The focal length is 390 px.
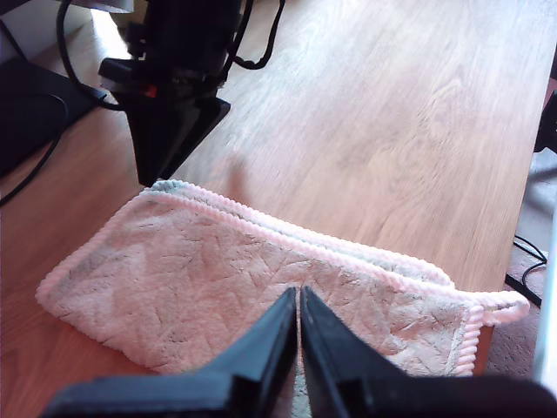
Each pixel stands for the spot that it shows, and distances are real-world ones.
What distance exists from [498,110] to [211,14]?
296mm

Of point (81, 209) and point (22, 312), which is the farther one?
point (81, 209)

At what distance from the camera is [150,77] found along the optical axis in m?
0.26

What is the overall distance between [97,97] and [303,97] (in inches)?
9.16

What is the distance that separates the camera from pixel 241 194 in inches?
13.80

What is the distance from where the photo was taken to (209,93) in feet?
1.03

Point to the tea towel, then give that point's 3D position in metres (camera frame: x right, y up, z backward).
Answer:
(218, 271), at (-0.049, -0.042, -0.290)

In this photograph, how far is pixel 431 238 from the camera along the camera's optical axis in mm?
310

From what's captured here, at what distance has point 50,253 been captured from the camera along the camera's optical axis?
0.33 meters

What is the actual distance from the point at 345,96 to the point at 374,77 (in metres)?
0.05

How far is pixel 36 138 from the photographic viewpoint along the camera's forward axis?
409 millimetres

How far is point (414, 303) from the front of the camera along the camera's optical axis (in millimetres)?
264

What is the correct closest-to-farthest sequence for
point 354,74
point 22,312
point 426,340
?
point 426,340, point 22,312, point 354,74

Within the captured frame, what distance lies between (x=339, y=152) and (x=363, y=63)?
153 mm

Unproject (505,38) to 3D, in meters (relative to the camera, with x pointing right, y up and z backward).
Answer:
(0.264, 0.209, -0.472)

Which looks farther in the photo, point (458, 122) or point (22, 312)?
point (458, 122)

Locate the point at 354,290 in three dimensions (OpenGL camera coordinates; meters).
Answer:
(0.049, -0.053, -0.274)

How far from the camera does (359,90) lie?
0.43 metres
